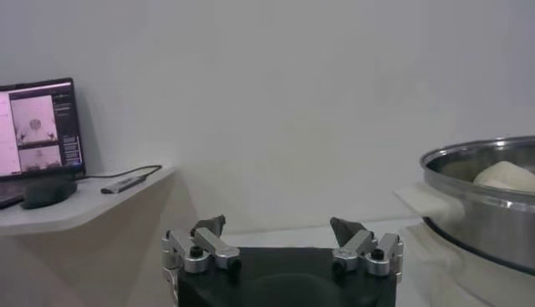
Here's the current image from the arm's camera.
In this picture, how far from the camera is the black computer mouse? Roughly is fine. 47 cm
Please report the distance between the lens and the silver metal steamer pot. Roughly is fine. 25 cm
